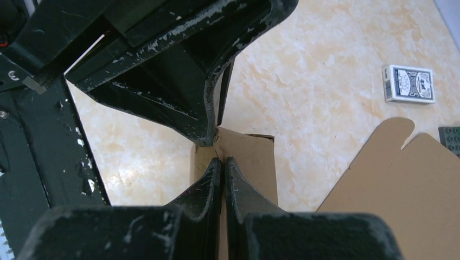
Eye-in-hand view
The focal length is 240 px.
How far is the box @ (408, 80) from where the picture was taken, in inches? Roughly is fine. 16 inches
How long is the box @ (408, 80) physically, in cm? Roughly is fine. 9 centimeters
